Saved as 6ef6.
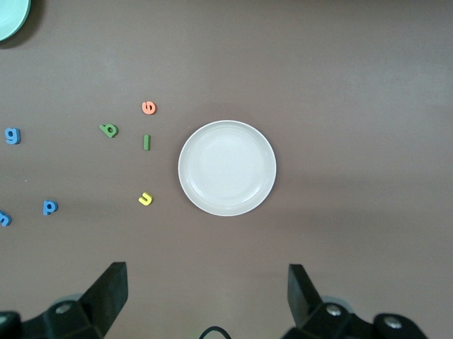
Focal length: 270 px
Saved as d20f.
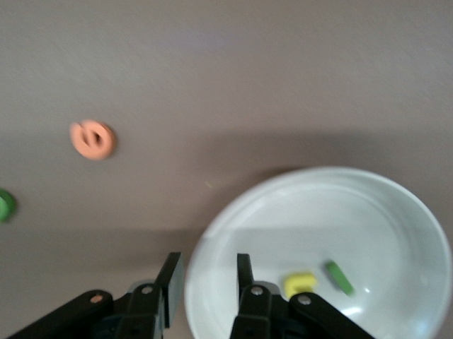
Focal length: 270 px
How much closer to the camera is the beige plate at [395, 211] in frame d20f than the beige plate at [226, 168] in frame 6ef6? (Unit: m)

0.375 m.

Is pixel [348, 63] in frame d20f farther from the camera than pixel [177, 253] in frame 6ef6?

No.

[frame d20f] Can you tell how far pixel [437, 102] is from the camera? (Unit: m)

0.198 m.

